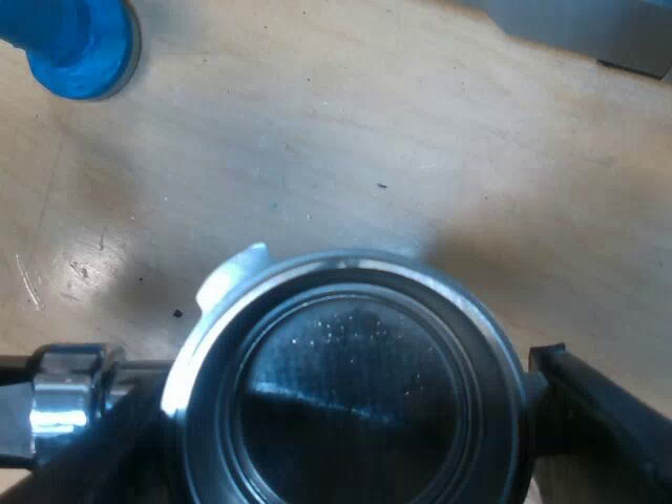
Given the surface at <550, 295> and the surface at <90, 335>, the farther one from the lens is the surface at <90, 335>.
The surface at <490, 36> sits 24.9 cm from the camera.
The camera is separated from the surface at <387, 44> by 25.8 cm.
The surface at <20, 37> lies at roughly 24.1 cm from the camera.
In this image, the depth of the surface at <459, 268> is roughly 25.3 cm.
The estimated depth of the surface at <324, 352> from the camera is 11.9 cm.
